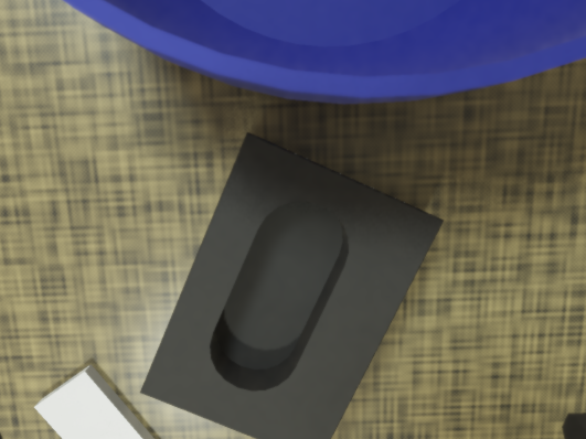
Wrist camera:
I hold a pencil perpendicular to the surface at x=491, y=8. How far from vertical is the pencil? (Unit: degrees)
67°
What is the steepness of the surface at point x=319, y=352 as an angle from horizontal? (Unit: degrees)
0°
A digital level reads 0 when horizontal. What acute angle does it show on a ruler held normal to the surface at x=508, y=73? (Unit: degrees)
90°
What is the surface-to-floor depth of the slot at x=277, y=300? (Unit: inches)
0.6 in
